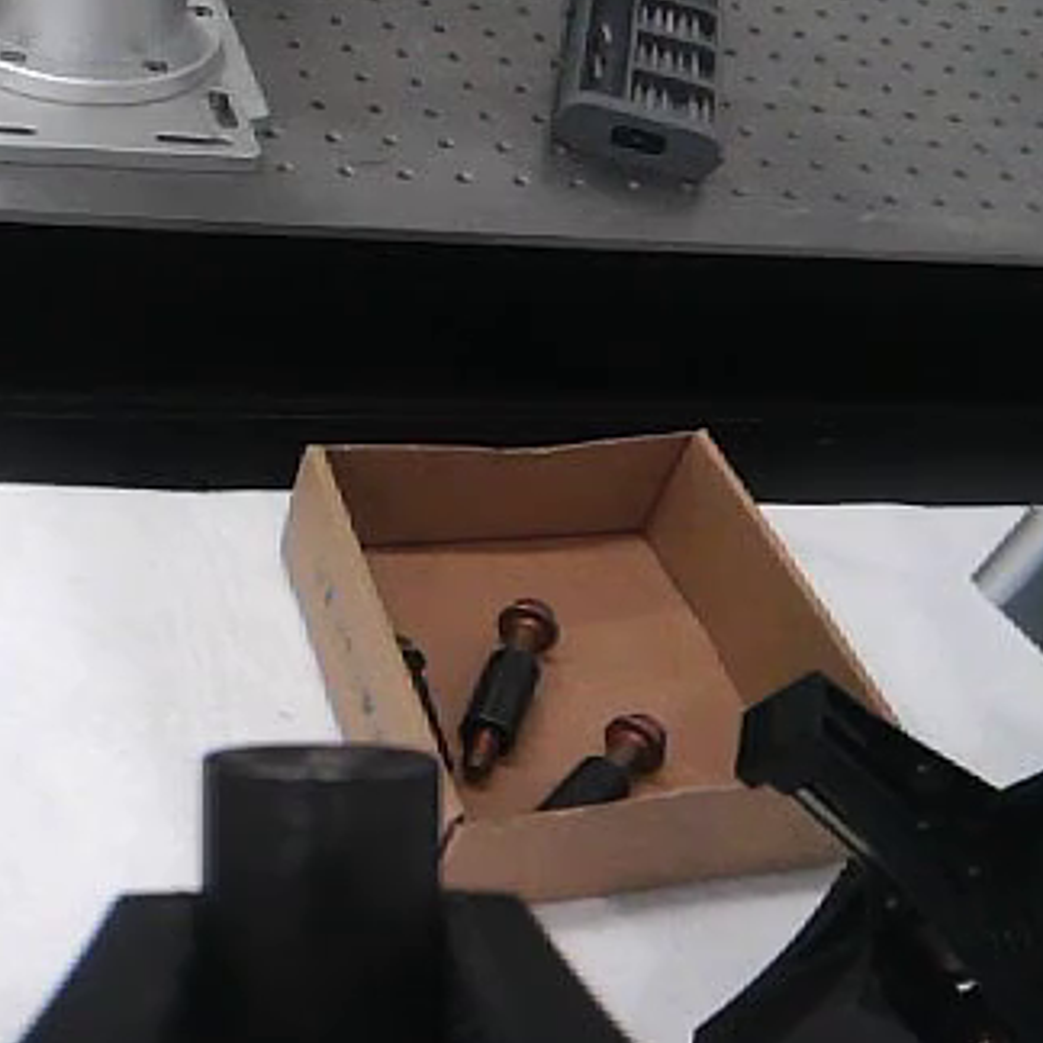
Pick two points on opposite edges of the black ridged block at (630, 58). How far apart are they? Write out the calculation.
Actual size ~ 6.8 cm
Edges: (562, 50), (715, 69)
Size in the image = sqrt((715 - 562)**2 + (69 - 50)**2) = 154 px
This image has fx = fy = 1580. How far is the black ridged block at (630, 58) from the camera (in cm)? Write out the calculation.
Depth = focal length * actual size / size in the image = 1580 * 6.8 / 154 = 69.8 cm
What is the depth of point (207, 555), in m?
0.531
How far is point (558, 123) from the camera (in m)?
0.663
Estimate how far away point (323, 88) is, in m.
0.659
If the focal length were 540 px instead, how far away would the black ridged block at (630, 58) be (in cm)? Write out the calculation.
Depth = focal length * actual size / size in the image = 540 * 6.8 / 154 = 23.8 cm
